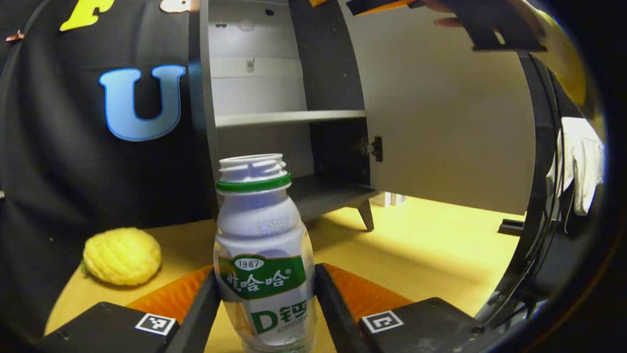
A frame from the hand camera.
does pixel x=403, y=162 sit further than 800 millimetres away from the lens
No.
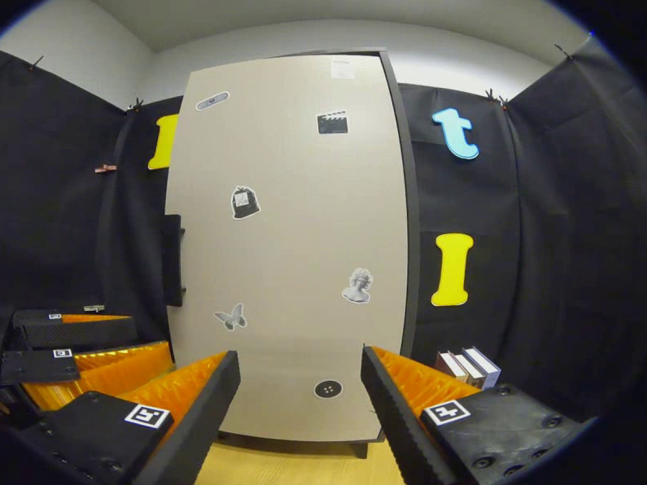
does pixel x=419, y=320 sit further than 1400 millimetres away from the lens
No.
